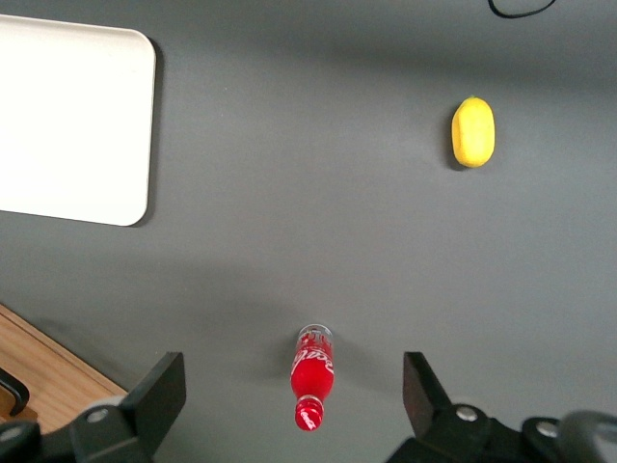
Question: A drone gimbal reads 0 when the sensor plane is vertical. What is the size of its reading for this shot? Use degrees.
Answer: around 82 degrees

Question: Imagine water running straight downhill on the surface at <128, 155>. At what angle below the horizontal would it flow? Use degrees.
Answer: around 1 degree

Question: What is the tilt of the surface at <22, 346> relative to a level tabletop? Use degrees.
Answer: around 89 degrees

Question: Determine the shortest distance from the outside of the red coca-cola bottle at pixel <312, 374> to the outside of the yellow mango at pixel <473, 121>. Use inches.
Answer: around 11.3 inches

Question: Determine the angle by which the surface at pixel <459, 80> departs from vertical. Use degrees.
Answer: around 90 degrees

